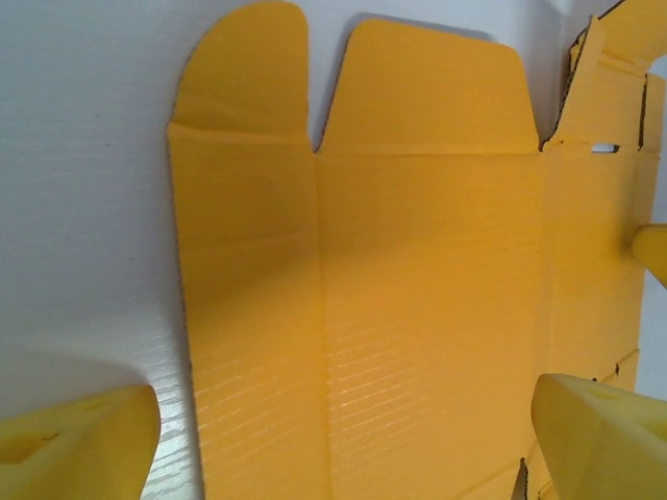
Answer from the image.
Of the spot at (35, 39) and the spot at (204, 327), the one with the larger depth is the spot at (204, 327).
Measured from the camera, the spot at (153, 208) is 0.090 meters away.
Of the two, the spot at (572, 328) and the spot at (461, 53), the one nearest the camera is the spot at (461, 53).
